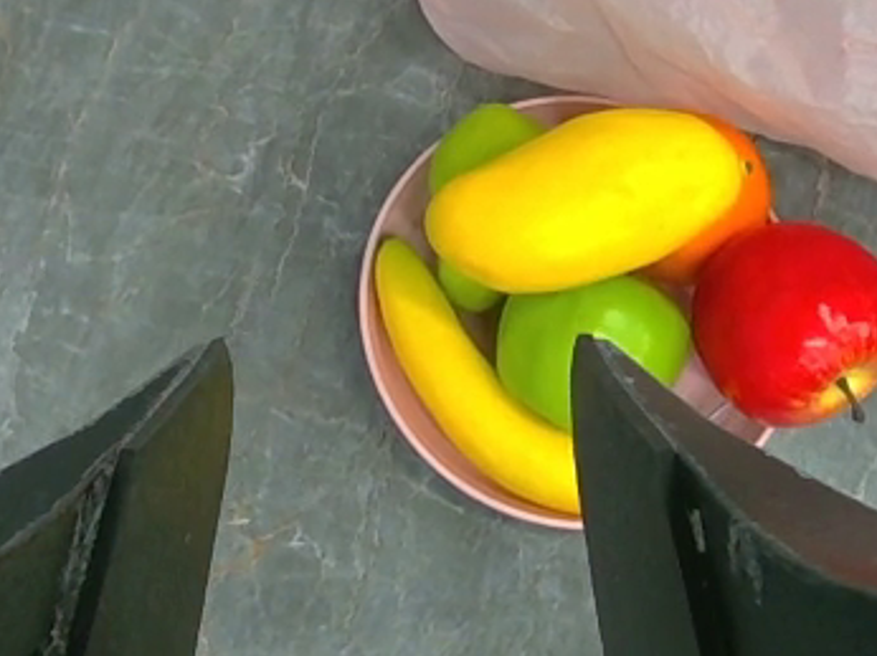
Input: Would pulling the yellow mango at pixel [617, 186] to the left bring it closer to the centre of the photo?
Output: yes
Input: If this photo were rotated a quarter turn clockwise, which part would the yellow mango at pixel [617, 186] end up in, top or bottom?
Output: bottom
